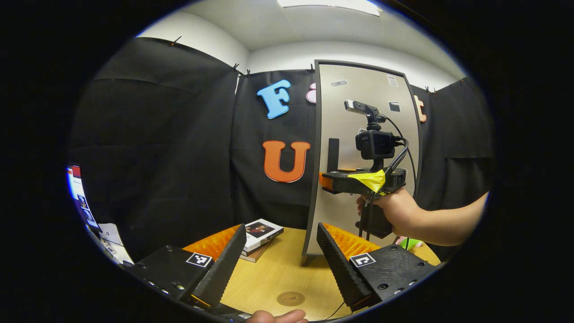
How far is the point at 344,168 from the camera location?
39.3 cm

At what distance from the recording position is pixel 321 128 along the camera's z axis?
0.40 meters

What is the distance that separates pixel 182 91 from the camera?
1.807ft

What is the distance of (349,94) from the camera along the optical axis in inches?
14.90

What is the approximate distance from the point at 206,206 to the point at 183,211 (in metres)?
0.17

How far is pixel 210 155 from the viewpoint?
0.81m

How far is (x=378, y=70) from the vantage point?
1.113 feet

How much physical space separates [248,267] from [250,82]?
53.43 inches

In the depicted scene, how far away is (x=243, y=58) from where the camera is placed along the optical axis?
3.199 feet

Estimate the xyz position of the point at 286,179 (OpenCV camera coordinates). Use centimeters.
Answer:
(0.4, 11.8, 88.9)

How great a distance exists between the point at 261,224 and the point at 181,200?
490 mm

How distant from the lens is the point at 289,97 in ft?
3.00

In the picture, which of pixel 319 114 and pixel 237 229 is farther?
pixel 319 114

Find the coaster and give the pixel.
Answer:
(290, 298)

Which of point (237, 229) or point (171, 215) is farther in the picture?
point (171, 215)

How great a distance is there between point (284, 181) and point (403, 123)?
2.416ft

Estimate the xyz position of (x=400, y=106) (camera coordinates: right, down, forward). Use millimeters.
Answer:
(394, -221, 339)
